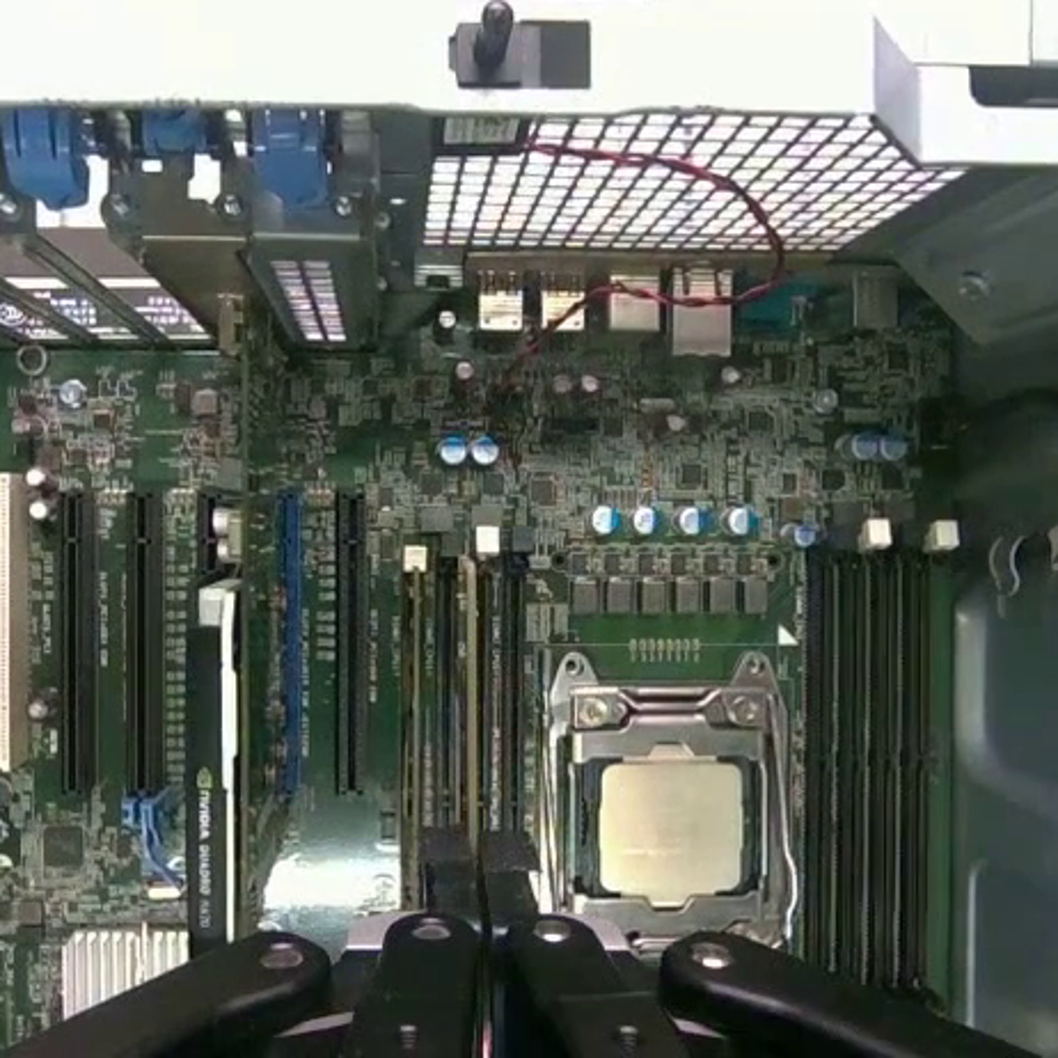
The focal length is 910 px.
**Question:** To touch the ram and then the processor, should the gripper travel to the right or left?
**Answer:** right

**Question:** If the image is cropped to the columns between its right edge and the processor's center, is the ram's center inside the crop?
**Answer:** no

